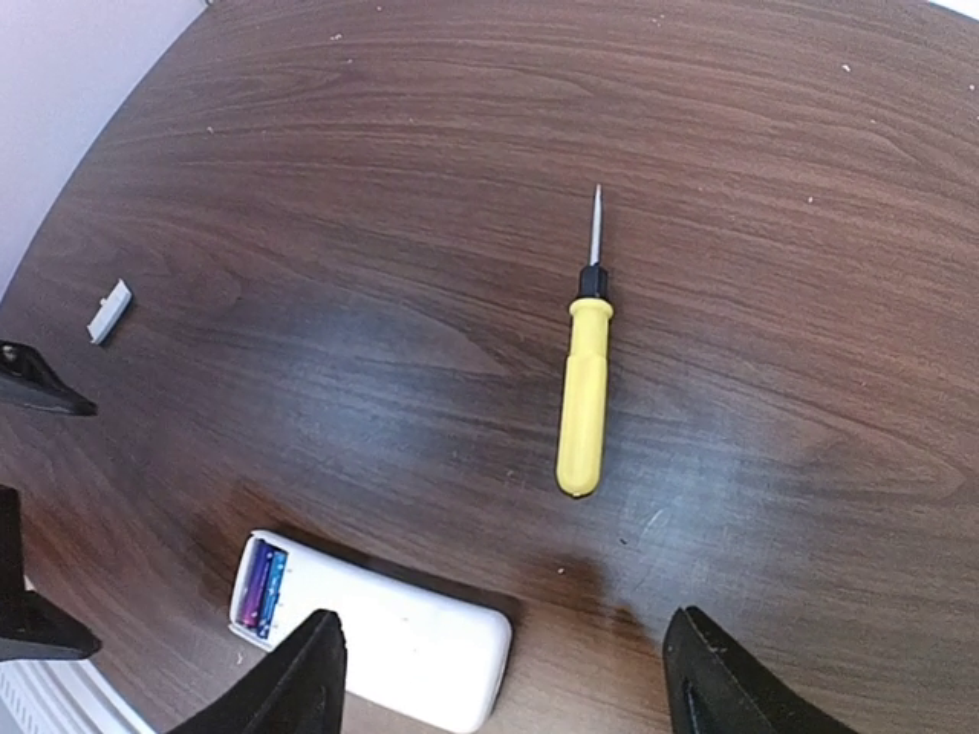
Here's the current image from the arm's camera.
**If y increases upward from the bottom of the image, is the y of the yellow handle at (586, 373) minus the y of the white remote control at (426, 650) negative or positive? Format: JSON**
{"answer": "positive"}

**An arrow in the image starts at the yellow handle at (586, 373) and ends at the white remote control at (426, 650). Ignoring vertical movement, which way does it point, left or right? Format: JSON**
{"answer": "left"}

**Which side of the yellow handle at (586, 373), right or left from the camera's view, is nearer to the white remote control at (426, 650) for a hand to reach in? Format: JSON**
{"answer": "left"}

